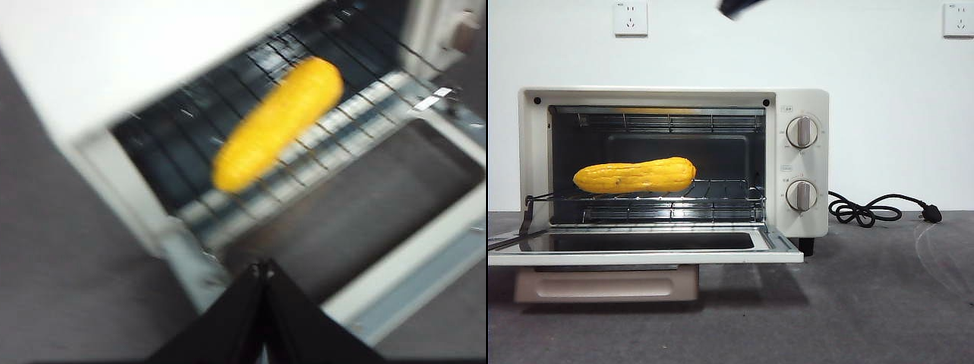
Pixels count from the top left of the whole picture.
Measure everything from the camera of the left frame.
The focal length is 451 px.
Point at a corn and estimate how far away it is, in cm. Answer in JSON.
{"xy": [276, 122], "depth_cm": 34.1}
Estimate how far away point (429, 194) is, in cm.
41.7
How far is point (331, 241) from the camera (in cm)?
41.0
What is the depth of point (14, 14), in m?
0.313
